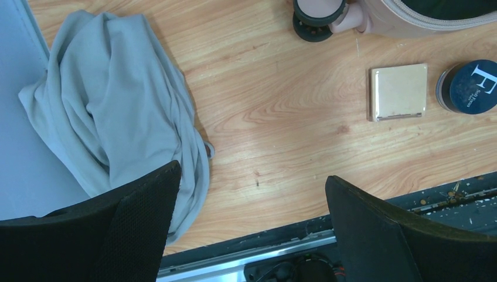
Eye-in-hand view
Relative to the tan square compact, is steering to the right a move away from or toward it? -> toward
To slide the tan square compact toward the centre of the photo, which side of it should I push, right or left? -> right
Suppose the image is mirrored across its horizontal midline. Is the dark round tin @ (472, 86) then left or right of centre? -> right
